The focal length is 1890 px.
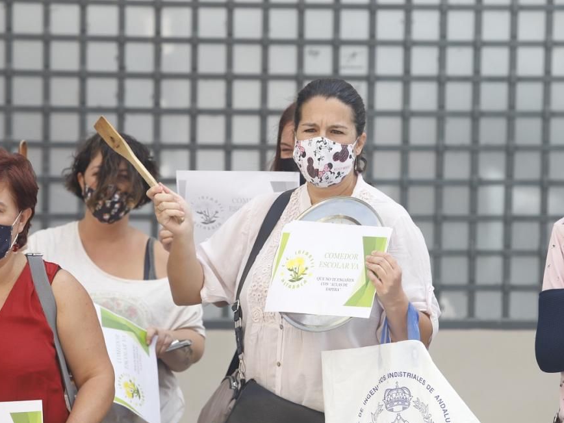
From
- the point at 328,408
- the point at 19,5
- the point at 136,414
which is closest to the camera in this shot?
the point at 328,408

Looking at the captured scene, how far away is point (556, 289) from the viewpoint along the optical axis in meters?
5.43

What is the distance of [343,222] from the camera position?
216 inches

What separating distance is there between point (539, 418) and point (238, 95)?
9.36ft

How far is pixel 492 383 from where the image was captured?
12.3 meters

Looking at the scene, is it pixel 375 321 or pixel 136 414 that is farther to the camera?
pixel 136 414

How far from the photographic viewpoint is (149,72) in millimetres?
12226

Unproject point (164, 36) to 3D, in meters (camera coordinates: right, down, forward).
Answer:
(-0.76, -1.13, 12.20)

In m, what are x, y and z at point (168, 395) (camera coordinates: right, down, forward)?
(-0.43, 0.69, 7.10)

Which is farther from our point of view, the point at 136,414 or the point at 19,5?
the point at 19,5

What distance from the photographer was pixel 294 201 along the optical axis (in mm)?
5887

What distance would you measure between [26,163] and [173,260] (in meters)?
0.65

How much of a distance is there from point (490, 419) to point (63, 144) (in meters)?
3.28

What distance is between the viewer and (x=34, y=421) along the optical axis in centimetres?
493

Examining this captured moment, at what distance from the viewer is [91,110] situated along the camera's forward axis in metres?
12.3

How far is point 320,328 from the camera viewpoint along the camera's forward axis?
207 inches

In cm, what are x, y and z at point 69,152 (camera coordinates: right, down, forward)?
(-139, -39, 1235)

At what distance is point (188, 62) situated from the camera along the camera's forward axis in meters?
12.2

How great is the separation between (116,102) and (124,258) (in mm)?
5111

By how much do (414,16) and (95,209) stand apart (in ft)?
18.2

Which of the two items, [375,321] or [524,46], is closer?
[375,321]

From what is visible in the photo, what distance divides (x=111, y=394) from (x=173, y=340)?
60.4 inches

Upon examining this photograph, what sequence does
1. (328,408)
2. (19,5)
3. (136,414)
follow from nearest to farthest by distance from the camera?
(328,408)
(136,414)
(19,5)
